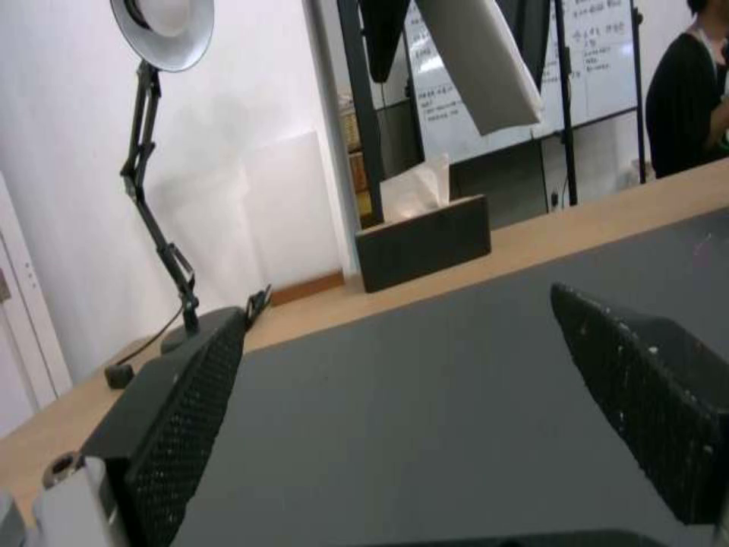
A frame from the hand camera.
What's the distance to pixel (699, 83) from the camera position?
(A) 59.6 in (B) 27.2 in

(A)

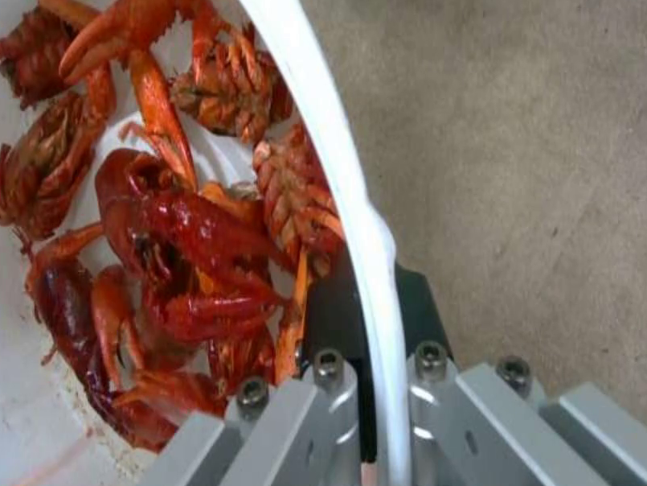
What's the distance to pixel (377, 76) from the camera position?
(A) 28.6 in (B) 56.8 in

(A)

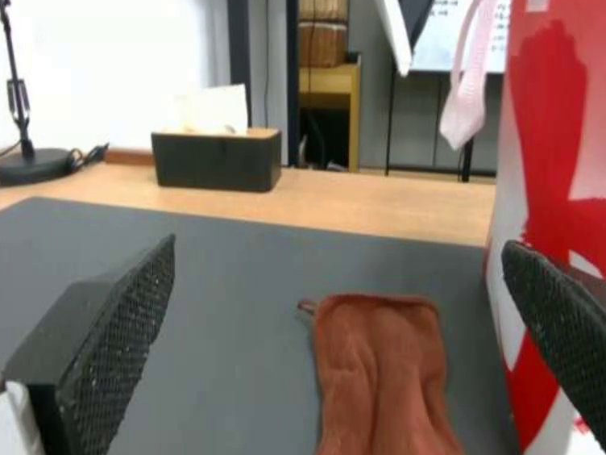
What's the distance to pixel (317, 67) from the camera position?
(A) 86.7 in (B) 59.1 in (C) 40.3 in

(A)

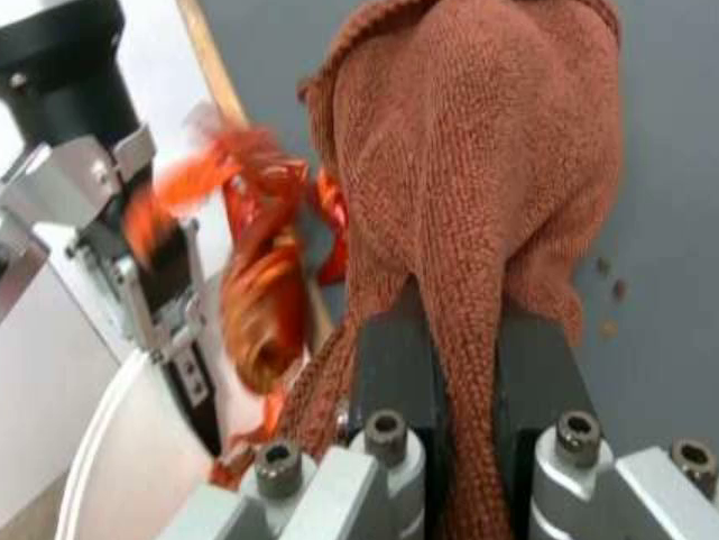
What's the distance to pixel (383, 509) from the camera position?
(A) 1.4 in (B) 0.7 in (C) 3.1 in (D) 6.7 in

(C)

